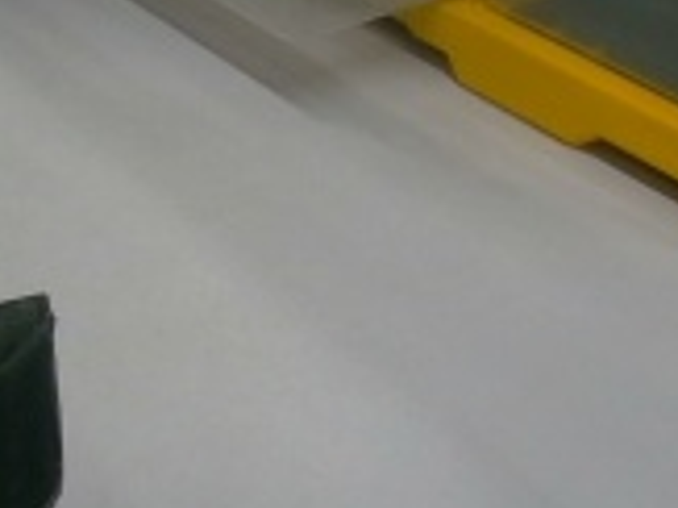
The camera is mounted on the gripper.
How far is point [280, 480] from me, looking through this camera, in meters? About 0.174 m
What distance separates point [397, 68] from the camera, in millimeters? About 327 mm
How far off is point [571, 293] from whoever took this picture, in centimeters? About 23.8 cm
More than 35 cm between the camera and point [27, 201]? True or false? False
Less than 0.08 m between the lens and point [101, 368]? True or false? False
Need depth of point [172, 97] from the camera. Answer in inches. About 11.2 in
